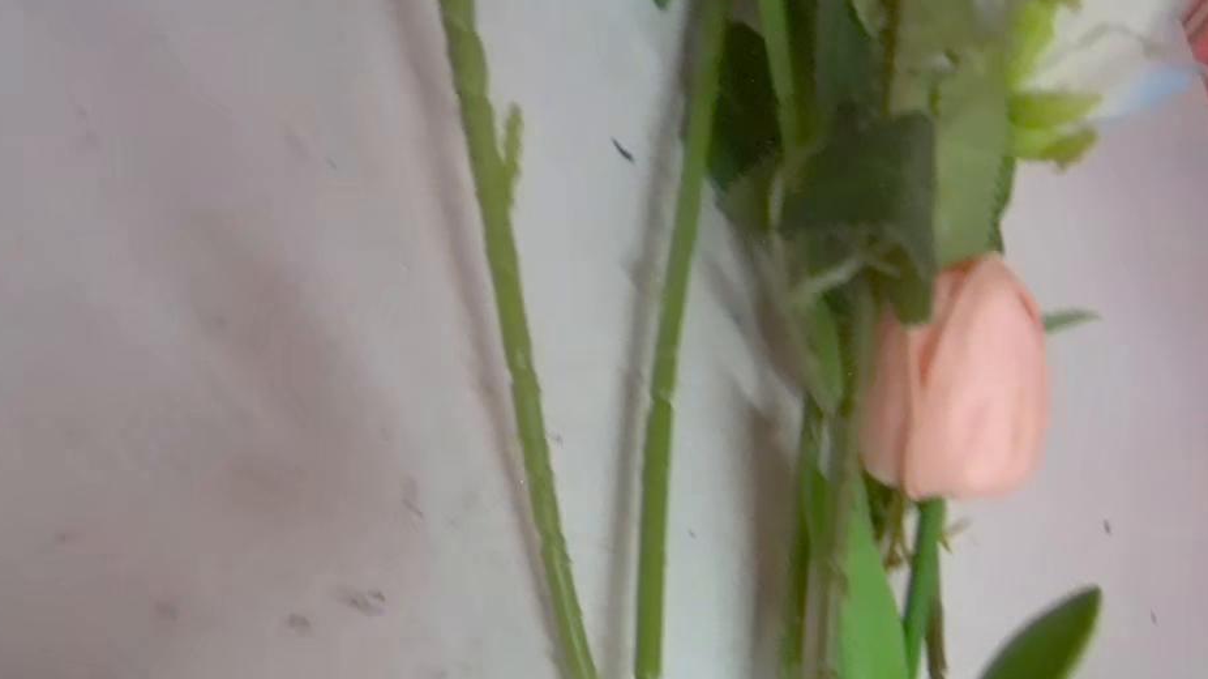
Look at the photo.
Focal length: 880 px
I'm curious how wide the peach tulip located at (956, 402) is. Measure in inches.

approximately 1.2in

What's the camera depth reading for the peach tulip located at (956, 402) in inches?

approximately 6.1in

